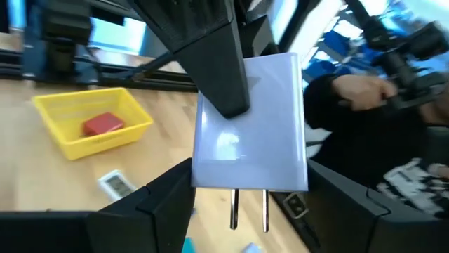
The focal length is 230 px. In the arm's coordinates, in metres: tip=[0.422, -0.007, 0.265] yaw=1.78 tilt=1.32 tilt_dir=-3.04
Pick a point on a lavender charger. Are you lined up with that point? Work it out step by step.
Lavender charger: pixel (249, 120)
Where the gripper would land if it went straight down: (247, 168)
Gap right in the image ≈ -0.013 m
Gap up in the image ≈ -0.002 m
Image right, in the arm's axes = (cos(yaw), sin(yaw)) = (cos(1.78), sin(1.78)) = (-0.208, 0.978)
Image up, in the arm's axes = (-sin(yaw), cos(yaw)) = (-0.978, -0.208)
Move = gap right · image right + gap up · image up = -0.013 · (-0.208, 0.978) + (-0.002) · (-0.978, -0.208) = (0.005, -0.012) m
New position = tip + move = (0.422, -0.007) + (0.005, -0.012) = (0.427, -0.019) m
Length of the move = √(0.005² + (-0.012)²) = 0.013 m
Lined up (within 0.02 m)? 0.013 < 0.02, so yes
